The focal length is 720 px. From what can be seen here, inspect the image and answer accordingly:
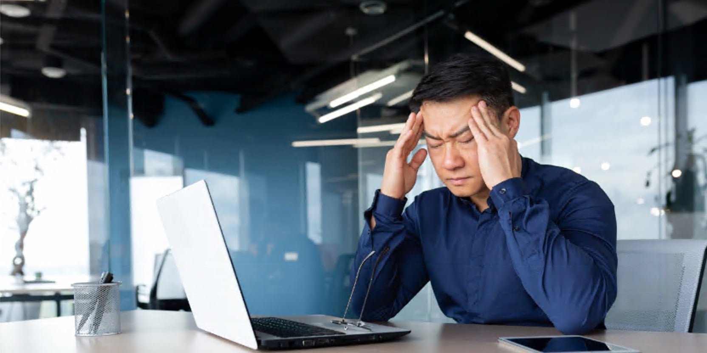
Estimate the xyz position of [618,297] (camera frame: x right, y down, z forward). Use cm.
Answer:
(67, 31, 183)

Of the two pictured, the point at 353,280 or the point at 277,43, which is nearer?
the point at 353,280

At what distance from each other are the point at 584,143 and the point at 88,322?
3.34 metres

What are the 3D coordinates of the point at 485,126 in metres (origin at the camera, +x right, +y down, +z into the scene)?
(0.31, -0.12, 1.69)

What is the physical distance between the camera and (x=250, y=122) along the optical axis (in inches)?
171

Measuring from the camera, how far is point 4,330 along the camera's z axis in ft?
5.09

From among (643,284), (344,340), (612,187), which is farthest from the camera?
(612,187)

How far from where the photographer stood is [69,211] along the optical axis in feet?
13.4

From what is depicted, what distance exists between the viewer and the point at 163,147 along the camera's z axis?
4.30 m

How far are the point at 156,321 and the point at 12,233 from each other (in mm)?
2707

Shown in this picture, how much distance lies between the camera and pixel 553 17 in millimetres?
4352

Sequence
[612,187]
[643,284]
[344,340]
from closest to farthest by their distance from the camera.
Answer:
[344,340], [643,284], [612,187]

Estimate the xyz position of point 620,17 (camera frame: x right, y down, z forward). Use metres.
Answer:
(1.54, -0.92, 4.16)

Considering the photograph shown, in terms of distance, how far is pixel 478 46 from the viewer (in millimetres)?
4395

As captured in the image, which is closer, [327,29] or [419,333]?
[419,333]

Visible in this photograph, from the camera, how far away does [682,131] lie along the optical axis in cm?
397

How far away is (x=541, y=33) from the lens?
4.36 metres

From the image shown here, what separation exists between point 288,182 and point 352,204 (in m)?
0.41

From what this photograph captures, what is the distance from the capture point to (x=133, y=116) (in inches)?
168

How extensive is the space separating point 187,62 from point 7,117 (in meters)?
1.04

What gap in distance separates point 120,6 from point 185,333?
10.7 feet

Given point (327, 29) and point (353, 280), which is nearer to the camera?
point (353, 280)

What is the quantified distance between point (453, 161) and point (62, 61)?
3.12 meters
